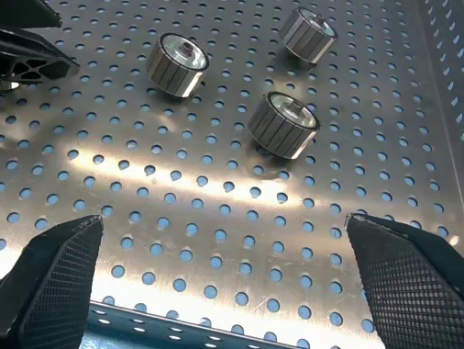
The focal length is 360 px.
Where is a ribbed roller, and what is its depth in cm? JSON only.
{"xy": [307, 34], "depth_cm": 25.3}
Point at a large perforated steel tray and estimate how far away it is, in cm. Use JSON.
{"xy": [226, 238], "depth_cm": 18.8}
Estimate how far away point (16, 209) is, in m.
0.18
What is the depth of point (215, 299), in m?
0.17
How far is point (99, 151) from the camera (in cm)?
21.0
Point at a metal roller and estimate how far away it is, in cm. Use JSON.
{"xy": [282, 125], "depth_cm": 19.5}
